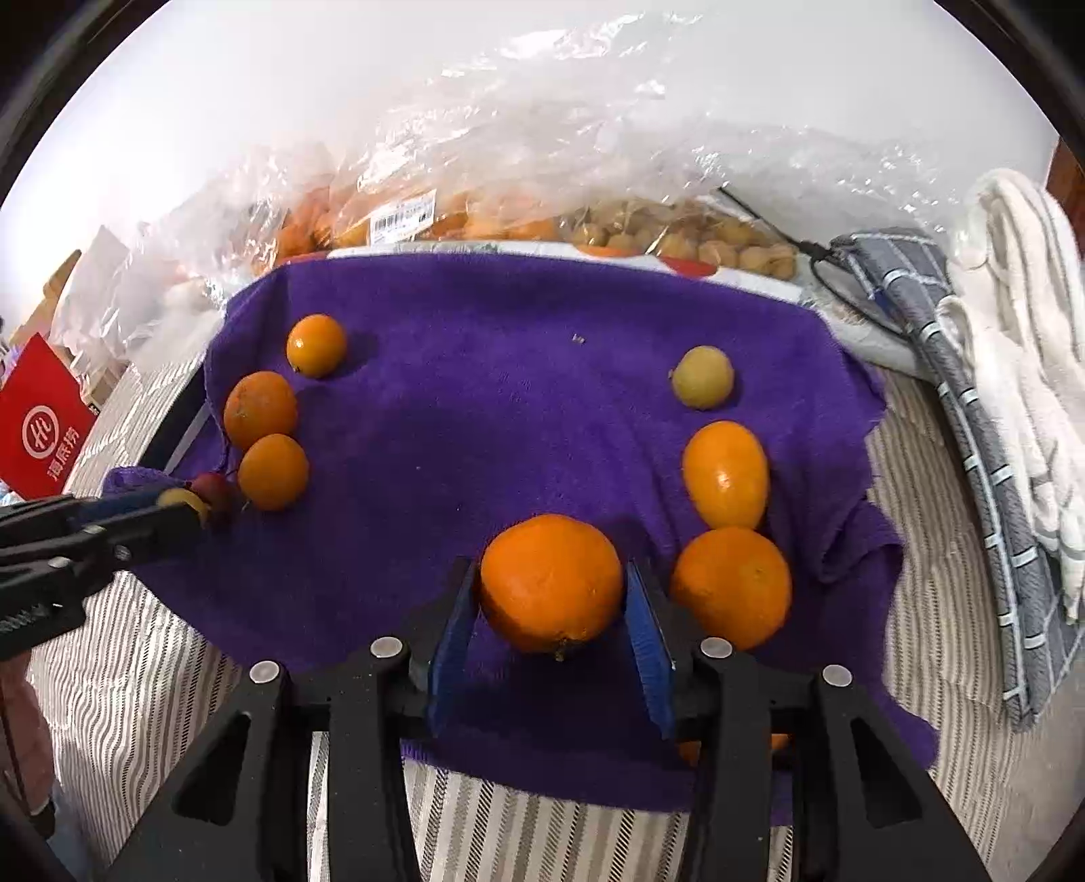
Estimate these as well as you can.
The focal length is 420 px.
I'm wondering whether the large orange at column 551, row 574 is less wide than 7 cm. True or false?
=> true
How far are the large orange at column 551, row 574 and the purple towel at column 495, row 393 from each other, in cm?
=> 10.2 cm
